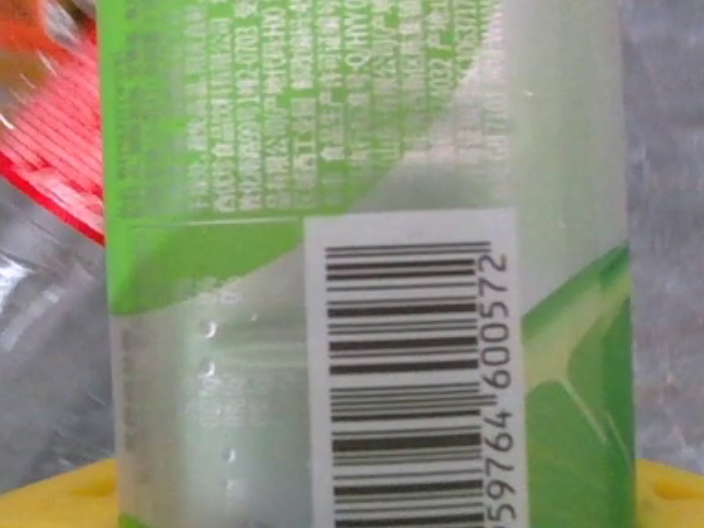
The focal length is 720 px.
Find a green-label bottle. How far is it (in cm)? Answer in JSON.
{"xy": [363, 151], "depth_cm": 6.4}
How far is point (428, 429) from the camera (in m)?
0.062
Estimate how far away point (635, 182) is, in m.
0.212
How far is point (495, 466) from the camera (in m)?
0.062
